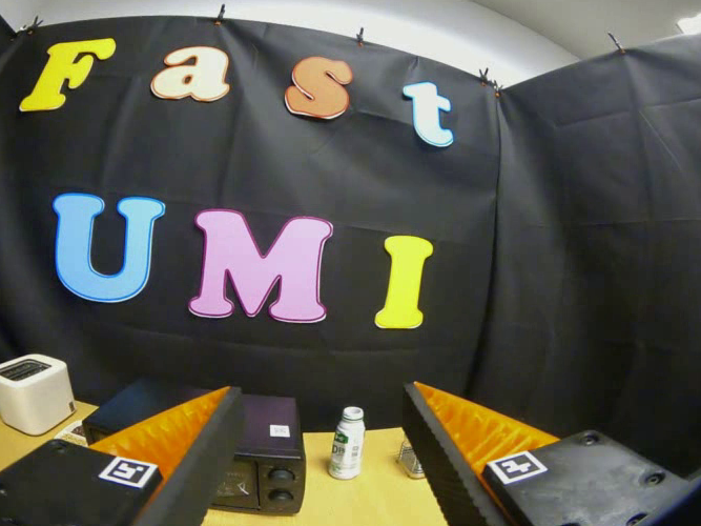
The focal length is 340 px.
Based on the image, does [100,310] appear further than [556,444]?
Yes

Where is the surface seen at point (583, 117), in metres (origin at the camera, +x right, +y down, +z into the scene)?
(0.819, -0.551, 0.880)

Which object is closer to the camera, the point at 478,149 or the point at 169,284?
the point at 169,284

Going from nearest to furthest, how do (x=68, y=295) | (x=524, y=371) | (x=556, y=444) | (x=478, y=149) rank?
(x=556, y=444) → (x=68, y=295) → (x=524, y=371) → (x=478, y=149)

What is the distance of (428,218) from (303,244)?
1.352 ft

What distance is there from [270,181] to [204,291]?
1.242 ft

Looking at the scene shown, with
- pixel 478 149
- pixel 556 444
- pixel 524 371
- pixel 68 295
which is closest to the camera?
pixel 556 444

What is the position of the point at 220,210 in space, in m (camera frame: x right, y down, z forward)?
(-0.335, -0.152, 0.833)

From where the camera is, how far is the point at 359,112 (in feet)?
3.272

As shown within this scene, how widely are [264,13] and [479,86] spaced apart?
94.6 centimetres

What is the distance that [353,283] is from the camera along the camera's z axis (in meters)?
0.956

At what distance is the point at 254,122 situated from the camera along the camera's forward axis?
0.875 meters

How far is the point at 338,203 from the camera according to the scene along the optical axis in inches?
37.50

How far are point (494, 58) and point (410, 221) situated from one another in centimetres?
119.7

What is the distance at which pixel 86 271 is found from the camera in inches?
27.44

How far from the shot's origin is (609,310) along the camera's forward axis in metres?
0.786

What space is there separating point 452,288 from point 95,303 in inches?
41.32

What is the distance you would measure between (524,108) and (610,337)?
1011 mm

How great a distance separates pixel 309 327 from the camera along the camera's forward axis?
0.907 meters

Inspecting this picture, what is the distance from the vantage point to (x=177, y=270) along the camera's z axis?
788 mm

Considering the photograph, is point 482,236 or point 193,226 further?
point 482,236

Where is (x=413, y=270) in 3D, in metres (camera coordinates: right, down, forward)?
(0.191, 0.028, 1.028)

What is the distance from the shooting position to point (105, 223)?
72.0cm
